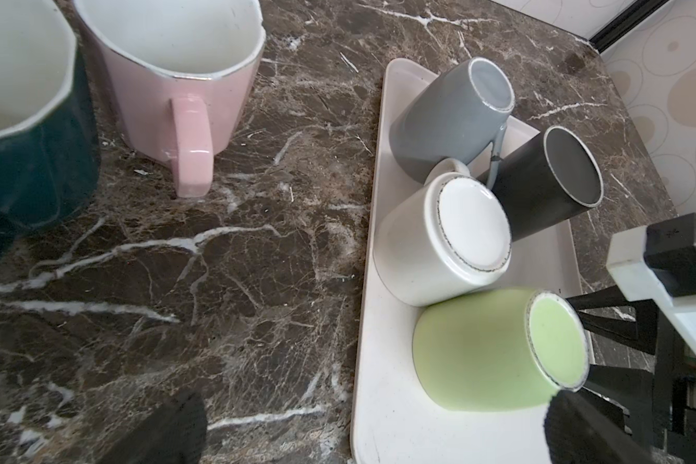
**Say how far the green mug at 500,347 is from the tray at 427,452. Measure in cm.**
10.4 cm

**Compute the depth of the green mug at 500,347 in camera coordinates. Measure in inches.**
8.7 in

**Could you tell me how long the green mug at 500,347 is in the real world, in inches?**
4.8 in

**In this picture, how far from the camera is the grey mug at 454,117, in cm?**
29.6 cm

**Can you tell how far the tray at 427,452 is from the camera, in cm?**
26.1 cm

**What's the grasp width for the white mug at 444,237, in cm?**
10.8 cm

